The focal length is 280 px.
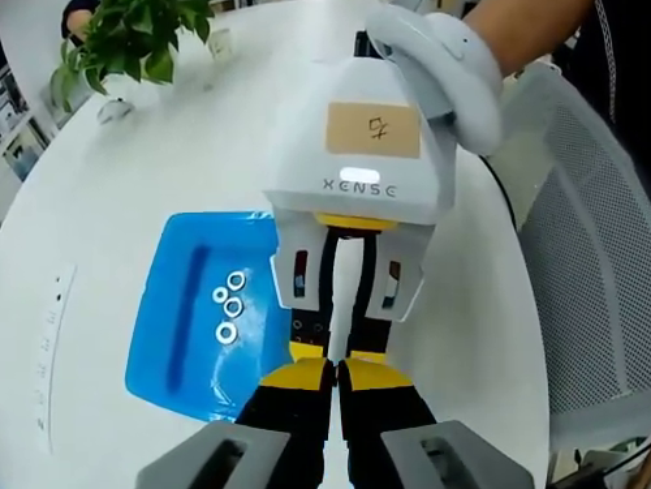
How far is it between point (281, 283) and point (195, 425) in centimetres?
16.5

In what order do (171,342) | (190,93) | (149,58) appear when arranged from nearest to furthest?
(171,342)
(149,58)
(190,93)

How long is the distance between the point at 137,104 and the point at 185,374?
640mm

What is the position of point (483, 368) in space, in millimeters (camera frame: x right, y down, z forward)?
(136, 109, 193)

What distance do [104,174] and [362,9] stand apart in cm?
112.1

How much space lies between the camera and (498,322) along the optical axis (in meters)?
0.211

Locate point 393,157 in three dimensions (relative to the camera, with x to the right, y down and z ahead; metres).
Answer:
(0.019, -0.024, 0.071)

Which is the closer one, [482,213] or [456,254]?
[456,254]

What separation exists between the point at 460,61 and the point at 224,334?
9.71 inches

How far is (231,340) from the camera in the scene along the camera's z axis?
21.9 centimetres

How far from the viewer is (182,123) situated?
0.411 metres

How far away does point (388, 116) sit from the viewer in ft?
0.232

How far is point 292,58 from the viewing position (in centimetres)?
52.2

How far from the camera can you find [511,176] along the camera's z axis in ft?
1.041

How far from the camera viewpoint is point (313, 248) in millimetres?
145

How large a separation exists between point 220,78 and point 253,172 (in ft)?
1.157

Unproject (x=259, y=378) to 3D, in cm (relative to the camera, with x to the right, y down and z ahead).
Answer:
(-5.5, 11.1, 20.3)

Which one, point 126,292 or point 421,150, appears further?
point 126,292

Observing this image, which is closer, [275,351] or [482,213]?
[275,351]

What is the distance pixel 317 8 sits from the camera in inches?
34.68

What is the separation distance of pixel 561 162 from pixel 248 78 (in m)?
0.568

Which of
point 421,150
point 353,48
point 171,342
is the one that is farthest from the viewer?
point 353,48

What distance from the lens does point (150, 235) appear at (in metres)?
0.287
